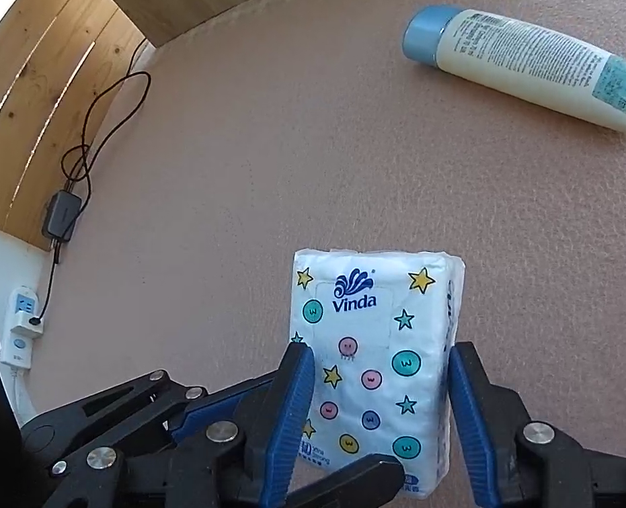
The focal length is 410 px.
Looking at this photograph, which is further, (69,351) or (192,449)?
(69,351)

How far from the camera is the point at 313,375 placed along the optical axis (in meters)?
0.121

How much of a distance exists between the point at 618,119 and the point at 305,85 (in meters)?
0.226

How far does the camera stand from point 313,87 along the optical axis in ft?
0.967

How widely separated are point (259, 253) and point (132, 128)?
36.6cm

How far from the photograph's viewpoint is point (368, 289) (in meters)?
0.117

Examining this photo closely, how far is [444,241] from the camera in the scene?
0.192 m

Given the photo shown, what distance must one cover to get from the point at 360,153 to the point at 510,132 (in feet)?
0.297

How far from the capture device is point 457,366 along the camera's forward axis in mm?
102

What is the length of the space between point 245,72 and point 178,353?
25.7 cm

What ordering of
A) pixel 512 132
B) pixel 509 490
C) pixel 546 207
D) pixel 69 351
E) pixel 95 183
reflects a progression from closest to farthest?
pixel 509 490 → pixel 546 207 → pixel 512 132 → pixel 69 351 → pixel 95 183

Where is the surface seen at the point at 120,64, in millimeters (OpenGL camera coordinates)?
(-355, 328, -628)

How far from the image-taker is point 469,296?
0.176 m

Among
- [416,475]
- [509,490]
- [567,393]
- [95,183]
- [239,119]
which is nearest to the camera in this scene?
[509,490]

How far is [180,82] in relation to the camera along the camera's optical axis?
0.463 meters

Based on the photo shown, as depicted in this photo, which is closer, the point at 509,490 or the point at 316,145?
the point at 509,490

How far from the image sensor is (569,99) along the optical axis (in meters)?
0.154

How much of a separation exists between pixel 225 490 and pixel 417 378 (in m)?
0.061

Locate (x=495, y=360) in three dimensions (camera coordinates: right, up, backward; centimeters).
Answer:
(7.6, -4.6, -16.0)

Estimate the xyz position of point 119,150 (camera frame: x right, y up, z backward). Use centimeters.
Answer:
(-26.8, 13.7, -50.9)

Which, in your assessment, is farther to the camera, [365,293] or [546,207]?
[546,207]

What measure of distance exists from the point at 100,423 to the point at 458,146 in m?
0.213

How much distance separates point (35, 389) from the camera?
0.488 m
